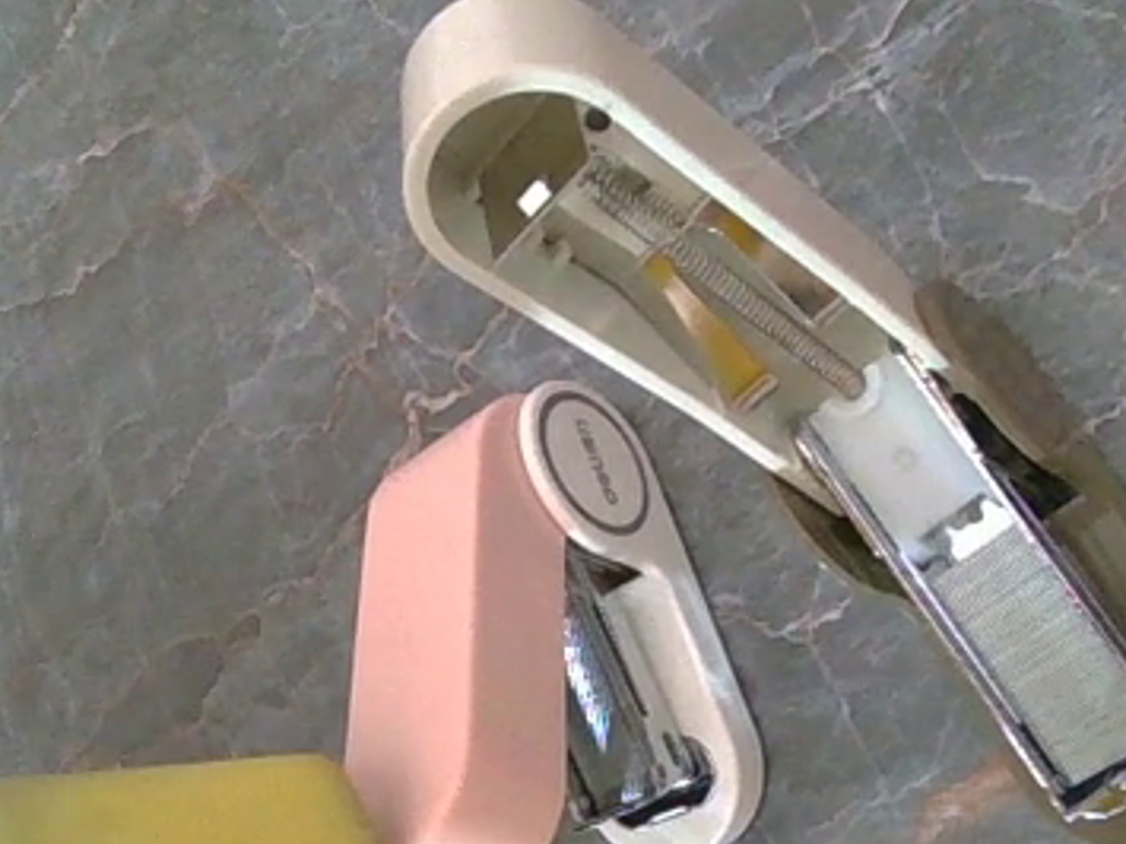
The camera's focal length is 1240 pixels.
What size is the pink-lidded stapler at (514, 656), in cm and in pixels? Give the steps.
Physical size ≈ 5.5 cm
Edge pixels: (431, 444), (580, 822)
Apparent size = √((580 - 431)² + (822 - 444)²) = 406 px
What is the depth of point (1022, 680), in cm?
13.3
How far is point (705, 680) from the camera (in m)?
0.17
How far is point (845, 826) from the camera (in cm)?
16.5
